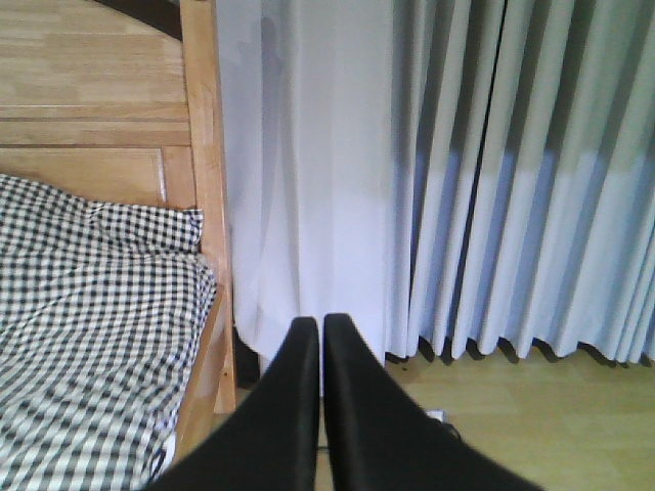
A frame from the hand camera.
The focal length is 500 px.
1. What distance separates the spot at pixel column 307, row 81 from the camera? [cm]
about 113.3 centimetres
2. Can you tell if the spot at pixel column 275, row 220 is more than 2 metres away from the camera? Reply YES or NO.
NO
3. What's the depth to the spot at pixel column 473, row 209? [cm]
about 139.6 centimetres
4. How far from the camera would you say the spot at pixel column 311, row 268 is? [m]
about 1.251 metres
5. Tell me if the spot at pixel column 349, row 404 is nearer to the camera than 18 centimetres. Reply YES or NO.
YES
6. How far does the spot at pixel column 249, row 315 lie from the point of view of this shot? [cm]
about 128.1 centimetres
